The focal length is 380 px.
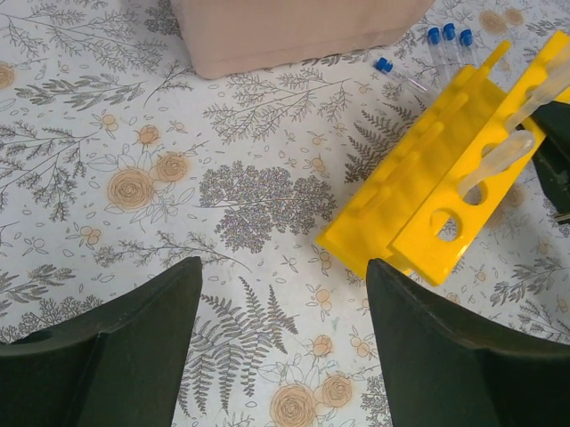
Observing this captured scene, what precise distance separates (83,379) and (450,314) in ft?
0.255

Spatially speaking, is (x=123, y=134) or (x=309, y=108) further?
(x=309, y=108)

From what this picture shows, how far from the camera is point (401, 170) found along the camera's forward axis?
306mm

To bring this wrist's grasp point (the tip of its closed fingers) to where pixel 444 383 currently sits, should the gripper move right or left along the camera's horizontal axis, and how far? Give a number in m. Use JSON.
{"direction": "right", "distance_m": 0.033}

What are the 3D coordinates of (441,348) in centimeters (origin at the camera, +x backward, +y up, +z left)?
(-7.9, -2.8, -3.3)

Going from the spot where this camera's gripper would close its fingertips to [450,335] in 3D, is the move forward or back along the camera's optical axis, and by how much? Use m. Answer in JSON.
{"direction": "back", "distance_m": 0.073}

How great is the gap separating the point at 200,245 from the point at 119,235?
0.069 m

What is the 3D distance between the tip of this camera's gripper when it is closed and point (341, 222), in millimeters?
165

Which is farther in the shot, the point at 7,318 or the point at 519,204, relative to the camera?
the point at 519,204

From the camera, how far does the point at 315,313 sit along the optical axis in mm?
346

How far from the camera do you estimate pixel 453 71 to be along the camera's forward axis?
463 mm

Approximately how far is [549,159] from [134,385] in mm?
307

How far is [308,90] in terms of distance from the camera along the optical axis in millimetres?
413

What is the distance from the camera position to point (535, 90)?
0.266 metres

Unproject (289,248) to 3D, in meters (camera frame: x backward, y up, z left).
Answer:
(-0.358, -0.033, -0.004)

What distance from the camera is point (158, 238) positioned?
13.29 inches

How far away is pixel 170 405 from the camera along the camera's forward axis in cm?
11.3

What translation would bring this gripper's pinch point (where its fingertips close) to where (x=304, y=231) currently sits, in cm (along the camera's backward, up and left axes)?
(-21.7, 0.3, -1.8)

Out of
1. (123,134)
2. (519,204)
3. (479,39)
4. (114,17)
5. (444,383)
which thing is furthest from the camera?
(479,39)

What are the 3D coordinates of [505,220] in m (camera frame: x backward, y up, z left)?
(-0.417, -0.007, -0.244)

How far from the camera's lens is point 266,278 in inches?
13.64

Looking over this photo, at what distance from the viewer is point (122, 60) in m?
0.379

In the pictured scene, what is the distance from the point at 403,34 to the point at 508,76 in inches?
6.27

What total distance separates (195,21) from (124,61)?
0.119m

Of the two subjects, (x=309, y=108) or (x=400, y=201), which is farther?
(x=309, y=108)

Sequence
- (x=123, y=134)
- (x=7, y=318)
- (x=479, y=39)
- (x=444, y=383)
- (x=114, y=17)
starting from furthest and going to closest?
(x=479, y=39) > (x=114, y=17) > (x=123, y=134) > (x=7, y=318) > (x=444, y=383)

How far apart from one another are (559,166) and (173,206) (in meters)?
0.312
